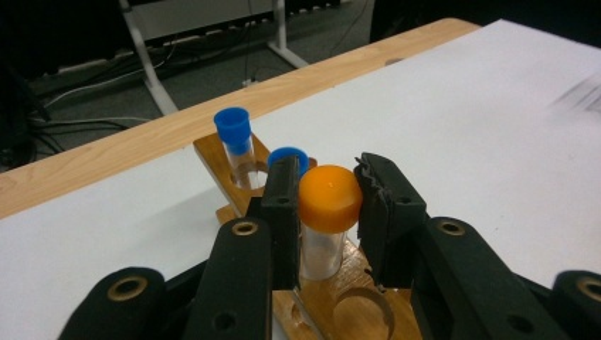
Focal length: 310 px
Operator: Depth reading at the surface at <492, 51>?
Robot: 46.8 cm
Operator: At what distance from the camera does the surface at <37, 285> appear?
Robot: 21.3 cm
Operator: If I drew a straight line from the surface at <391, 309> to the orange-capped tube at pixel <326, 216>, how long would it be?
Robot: 5.8 cm
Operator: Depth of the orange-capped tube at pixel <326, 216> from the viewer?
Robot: 8.4 cm
